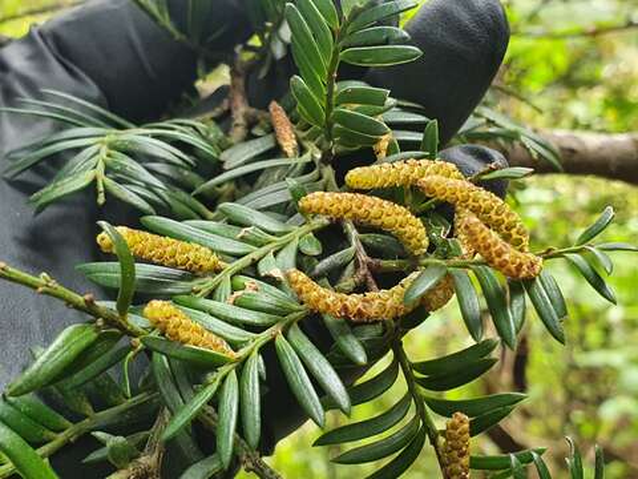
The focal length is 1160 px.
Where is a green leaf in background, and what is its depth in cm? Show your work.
Position in the image: (473, 403)
Opposite edges: (429, 407), (527, 397)
Apparent span = sqrt((527 - 429)**2 + (407 - 397)**2) = 99 px
Physical span ~ 2.0 cm
Depth = focal length * physical span / apparent span = 1160 * 2.0 / 99 = 23.4 cm
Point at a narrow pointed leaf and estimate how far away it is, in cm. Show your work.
Position in the image: (196, 236)
Opposite edges: (141, 220), (254, 250)
Apparent span = sqrt((254 - 141)**2 + (250 - 220)**2) = 117 px
Physical span ~ 2.4 cm
Depth = focal length * physical span / apparent span = 1160 * 2.4 / 117 = 23.8 cm
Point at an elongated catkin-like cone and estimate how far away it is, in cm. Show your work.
Position in the image: (367, 300)
Opposite edges: (297, 294), (447, 302)
Apparent span = sqrt((447 - 297)**2 + (302 - 294)**2) = 150 px
Physical span ~ 2.9 cm
Depth = focal length * physical span / apparent span = 1160 * 2.9 / 150 = 22.4 cm
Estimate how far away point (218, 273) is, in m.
0.23
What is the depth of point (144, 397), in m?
0.22
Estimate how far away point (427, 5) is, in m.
0.28
